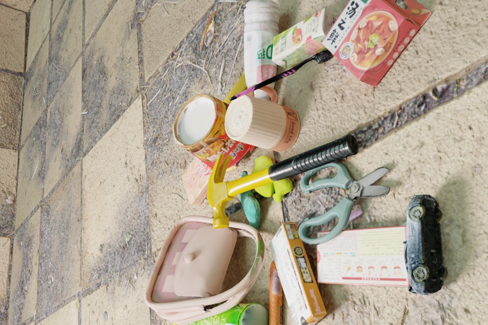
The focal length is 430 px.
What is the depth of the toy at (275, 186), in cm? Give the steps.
Edges: (255, 158), (287, 193)
Actual size across the line of sight ≈ 8.4 cm
Apparent size = √((287 - 255)² + (193 - 158)²) = 47 px
Distance from the camera = focal length × actual size / apparent size = 430 × 8.4 / 47 = 76.9 cm
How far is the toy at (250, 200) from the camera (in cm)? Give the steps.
Edges: (241, 175), (259, 225)
Actual size across the line of sight ≈ 9.8 cm
Apparent size = √((259 - 241)² + (225 - 175)²) = 53 px
Distance from the camera = focal length × actual size / apparent size = 430 × 9.8 / 53 = 79.5 cm
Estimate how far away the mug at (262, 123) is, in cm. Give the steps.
Edges: (224, 120), (299, 120)
Actual size across the line of sight ≈ 13.1 cm
Apparent size = 299 - 224 = 75 px
Distance from the camera = focal length × actual size / apparent size = 430 × 13.1 / 75 = 75.1 cm
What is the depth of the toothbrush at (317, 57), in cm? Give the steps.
Edges: (230, 98), (332, 54)
Actual size across the line of sight ≈ 18.2 cm
Apparent size = √((332 - 230)² + (98 - 54)²) = 111 px
Distance from the camera = focal length × actual size / apparent size = 430 × 18.2 / 111 = 70.5 cm
